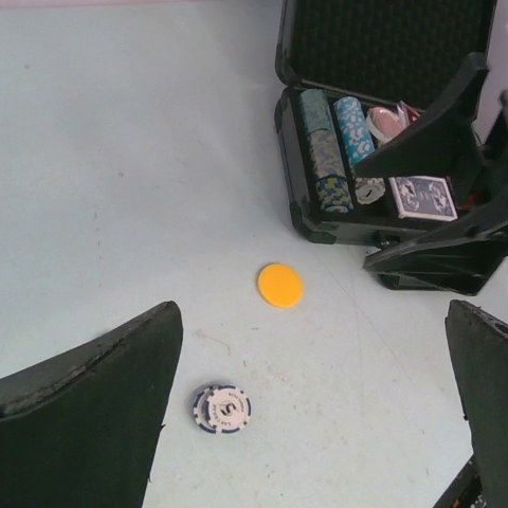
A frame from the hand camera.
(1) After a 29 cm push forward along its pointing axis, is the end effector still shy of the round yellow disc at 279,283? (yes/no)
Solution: no
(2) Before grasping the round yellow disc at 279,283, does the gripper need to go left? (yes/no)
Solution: yes
